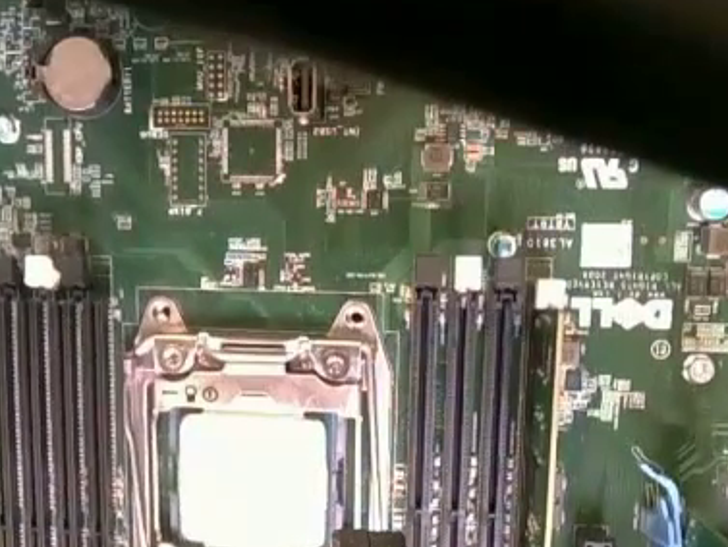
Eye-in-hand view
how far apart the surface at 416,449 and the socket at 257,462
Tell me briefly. roughly 4.5 centimetres
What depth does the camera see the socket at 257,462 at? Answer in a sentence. Its depth is about 21.0 centimetres.
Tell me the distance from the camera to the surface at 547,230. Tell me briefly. About 21.0 centimetres from the camera.
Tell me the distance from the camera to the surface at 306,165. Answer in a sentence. The surface at 306,165 sits about 21.2 centimetres away.
